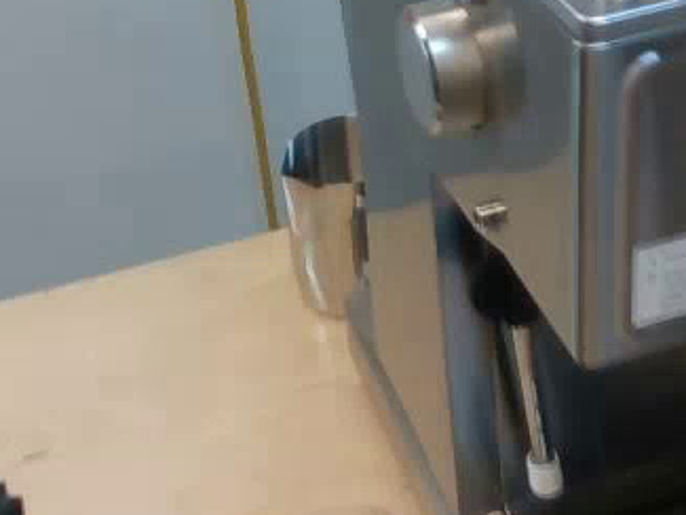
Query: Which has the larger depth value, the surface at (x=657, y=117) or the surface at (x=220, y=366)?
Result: The surface at (x=220, y=366)
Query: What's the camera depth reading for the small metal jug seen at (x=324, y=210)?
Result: 68.0 cm
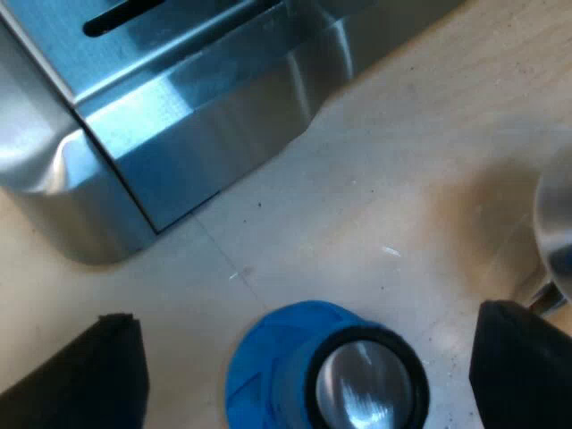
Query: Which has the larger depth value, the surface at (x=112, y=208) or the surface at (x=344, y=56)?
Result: The surface at (x=344, y=56)
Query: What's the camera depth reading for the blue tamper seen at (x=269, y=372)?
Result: 14.4 cm
